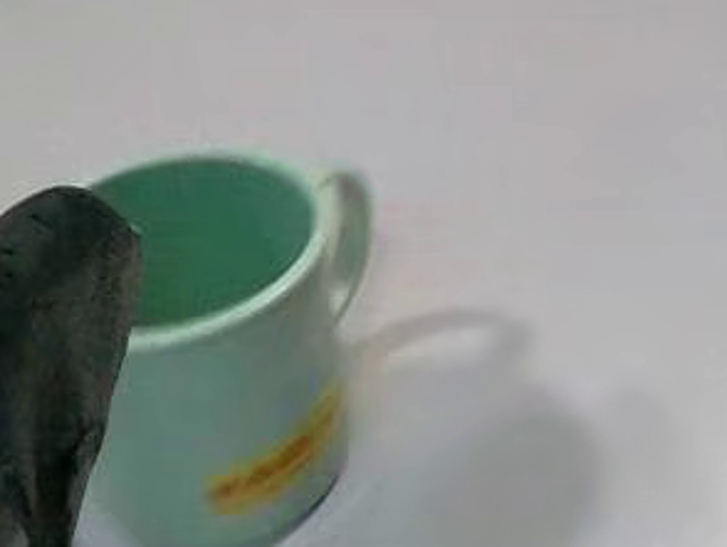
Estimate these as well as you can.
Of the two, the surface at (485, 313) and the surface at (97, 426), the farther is the surface at (485, 313).
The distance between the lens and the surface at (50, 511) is 8cm.
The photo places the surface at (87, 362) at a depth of 9cm.
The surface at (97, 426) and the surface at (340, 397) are 18cm apart.
